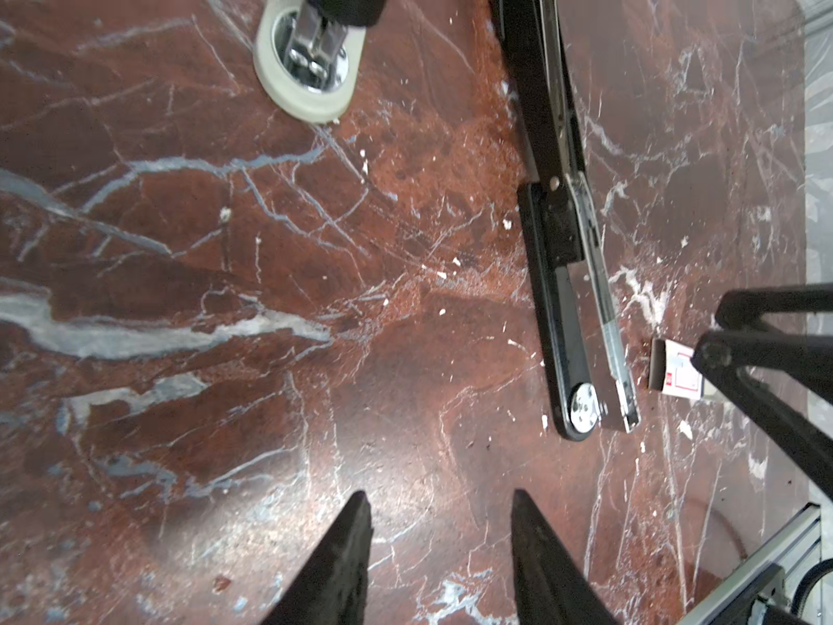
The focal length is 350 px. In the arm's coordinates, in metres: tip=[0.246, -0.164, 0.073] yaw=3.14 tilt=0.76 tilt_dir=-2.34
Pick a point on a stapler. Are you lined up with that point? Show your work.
Stapler: at (564, 303)
Going straight down, the gripper lands at: (350, 447)
Gap right in the image ≈ 0.128 m
Gap up in the image ≈ 0.061 m
Image right, in the arm's axes = (cos(yaw), sin(yaw)) = (cos(3.14), sin(3.14)) = (-1.000, 0.002)
Image up, in the arm's axes = (-sin(yaw), cos(yaw)) = (-0.002, -1.000)
Move = gap right × image right + gap up × image up = 0.128 × (-1.000, 0.002) + 0.061 × (-0.002, -1.000) = (-0.128, -0.061) m
New position = tip + move = (0.246, -0.164) + (-0.128, -0.061) = (0.118, -0.225) m
Distance to move = √((-0.128)² + (-0.061)²) = 0.142 m
Lined up (within 0.02 m)? 0.142 ≥ 0.02, so no
